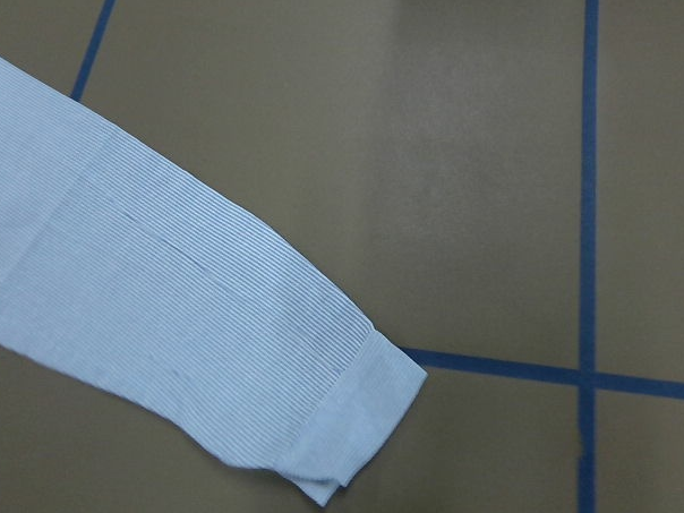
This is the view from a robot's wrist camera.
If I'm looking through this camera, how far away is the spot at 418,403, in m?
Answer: 0.325 m
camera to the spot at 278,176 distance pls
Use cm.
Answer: 38.4 cm
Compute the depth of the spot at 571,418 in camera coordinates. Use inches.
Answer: 12.3 in
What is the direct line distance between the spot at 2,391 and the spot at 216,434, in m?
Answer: 0.155 m
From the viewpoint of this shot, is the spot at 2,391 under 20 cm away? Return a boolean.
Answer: false
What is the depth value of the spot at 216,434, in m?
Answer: 0.328 m
